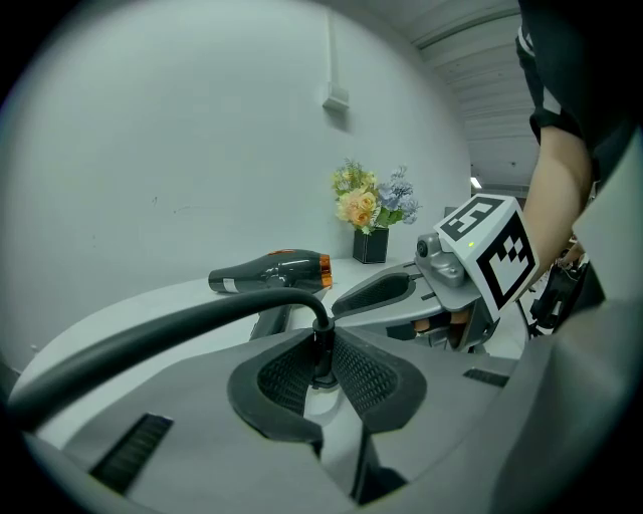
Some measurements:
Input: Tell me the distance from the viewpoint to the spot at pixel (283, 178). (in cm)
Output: ~42.2 centimeters.
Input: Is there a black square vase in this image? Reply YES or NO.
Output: YES.
